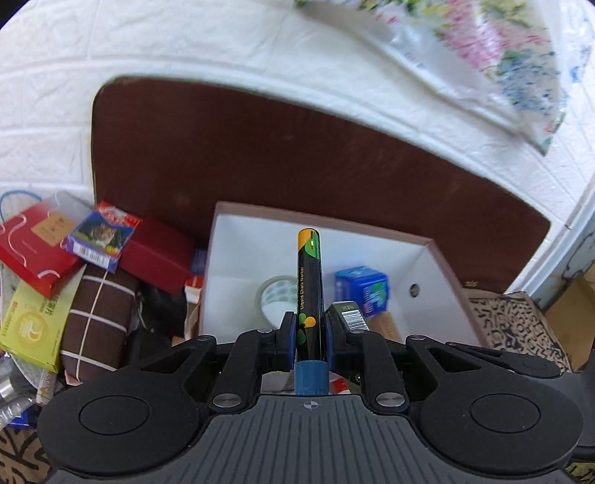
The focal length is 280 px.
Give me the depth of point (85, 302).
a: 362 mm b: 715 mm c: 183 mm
c
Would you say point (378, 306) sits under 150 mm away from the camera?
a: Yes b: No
b
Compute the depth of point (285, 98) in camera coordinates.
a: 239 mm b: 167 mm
a
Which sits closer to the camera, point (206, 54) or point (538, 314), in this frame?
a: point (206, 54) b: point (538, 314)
a
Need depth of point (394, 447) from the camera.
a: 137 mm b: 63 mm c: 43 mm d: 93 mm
c
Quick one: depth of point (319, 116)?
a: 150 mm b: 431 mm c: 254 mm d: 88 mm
c
